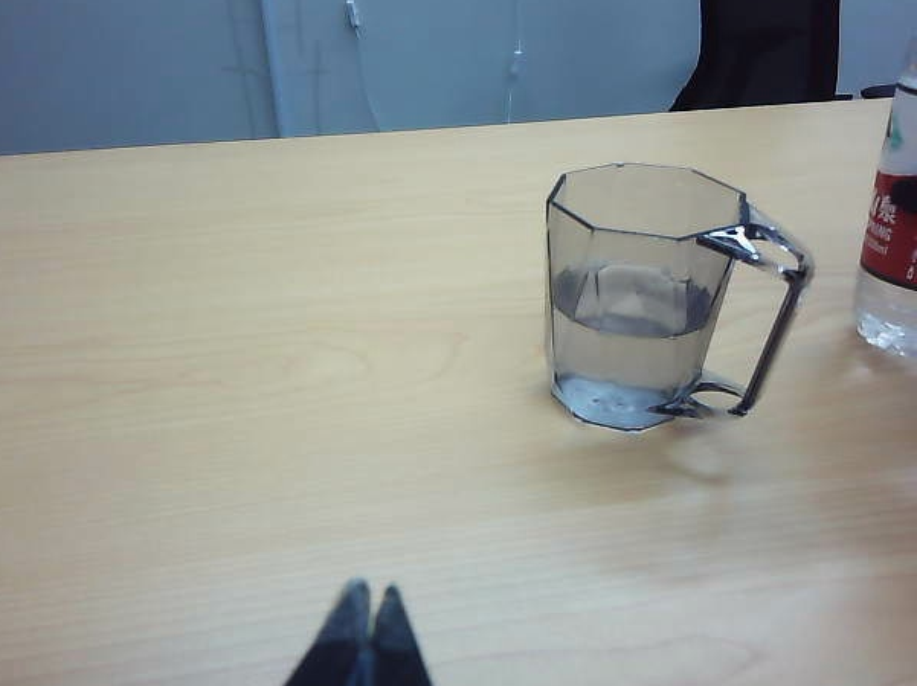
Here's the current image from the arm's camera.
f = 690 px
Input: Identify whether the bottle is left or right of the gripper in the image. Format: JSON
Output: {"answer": "right"}
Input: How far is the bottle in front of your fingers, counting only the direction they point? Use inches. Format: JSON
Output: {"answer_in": 10.3}
